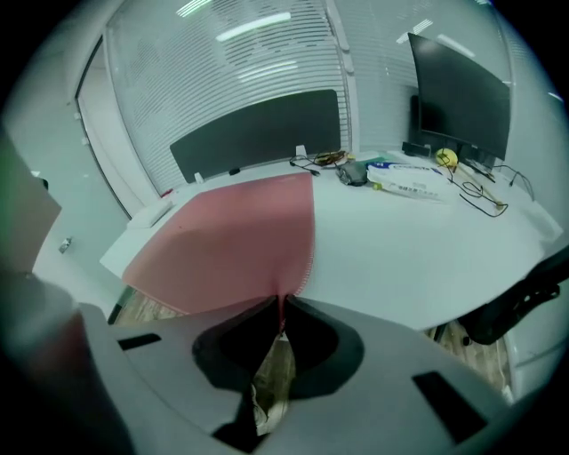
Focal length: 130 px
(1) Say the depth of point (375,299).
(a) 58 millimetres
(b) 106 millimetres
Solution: b
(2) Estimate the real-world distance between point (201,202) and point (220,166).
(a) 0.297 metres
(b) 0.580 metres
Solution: a
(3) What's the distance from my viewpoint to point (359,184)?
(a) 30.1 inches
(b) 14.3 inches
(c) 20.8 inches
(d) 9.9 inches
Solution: d
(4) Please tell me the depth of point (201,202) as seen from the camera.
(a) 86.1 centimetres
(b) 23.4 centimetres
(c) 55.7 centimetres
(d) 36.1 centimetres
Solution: d
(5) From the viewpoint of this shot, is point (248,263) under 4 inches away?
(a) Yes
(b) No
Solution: b
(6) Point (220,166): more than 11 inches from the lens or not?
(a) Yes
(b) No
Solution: a
